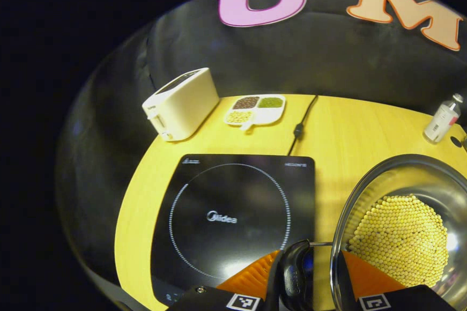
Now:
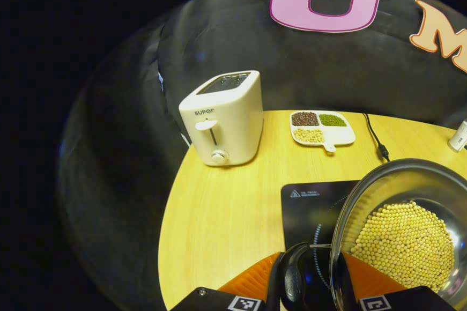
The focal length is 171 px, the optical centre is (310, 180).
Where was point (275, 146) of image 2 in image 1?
[211, 126]
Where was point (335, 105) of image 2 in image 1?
[286, 89]
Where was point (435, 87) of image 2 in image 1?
[407, 64]
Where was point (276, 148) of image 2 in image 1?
[211, 127]
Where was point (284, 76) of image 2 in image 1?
[234, 67]
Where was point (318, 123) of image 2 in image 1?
[254, 106]
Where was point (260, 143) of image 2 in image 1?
[203, 124]
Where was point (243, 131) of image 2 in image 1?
[178, 117]
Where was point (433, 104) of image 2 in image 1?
[409, 86]
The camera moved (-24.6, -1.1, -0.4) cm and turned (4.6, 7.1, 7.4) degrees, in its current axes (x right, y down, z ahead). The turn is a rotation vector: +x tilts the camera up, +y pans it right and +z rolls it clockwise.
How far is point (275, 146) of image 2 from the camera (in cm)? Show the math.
In image 1: (211, 126)
Lens distortion: too large to triangulate
Depth by eye ≈ 35.7 cm
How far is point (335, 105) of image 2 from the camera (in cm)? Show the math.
In image 1: (286, 89)
Lens distortion: too large to triangulate
Depth by eye ≈ 46.6 cm
